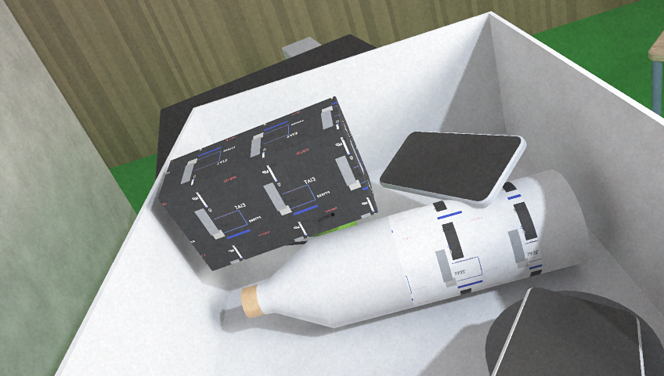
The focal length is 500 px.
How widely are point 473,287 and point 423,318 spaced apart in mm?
57

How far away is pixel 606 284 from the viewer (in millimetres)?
434

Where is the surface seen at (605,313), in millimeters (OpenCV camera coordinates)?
(184, 84, 336)

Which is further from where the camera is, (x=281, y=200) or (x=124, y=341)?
(x=281, y=200)

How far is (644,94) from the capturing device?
224.3 centimetres

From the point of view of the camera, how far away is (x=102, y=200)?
1245mm

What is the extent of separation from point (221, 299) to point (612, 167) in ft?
1.34

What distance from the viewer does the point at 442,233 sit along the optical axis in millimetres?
430

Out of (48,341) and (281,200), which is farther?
(48,341)

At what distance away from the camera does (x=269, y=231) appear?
0.47 meters

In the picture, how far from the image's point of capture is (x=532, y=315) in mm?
325

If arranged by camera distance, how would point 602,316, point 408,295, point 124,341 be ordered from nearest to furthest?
point 602,316 → point 124,341 → point 408,295

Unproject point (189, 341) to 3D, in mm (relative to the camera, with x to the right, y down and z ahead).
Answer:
(-130, 141, 459)

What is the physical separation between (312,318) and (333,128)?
0.17 metres

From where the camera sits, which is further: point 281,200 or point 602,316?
point 281,200

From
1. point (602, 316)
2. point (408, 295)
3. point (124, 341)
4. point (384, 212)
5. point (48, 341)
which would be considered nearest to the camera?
point (602, 316)

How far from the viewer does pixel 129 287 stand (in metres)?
0.39

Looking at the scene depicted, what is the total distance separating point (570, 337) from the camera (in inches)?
11.88

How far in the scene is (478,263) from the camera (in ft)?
1.39

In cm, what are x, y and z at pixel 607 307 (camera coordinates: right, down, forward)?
(19.0, 8.2, 34.6)

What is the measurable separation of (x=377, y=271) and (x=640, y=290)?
21.9cm

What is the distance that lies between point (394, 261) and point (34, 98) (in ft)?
3.29

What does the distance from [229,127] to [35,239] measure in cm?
43.8
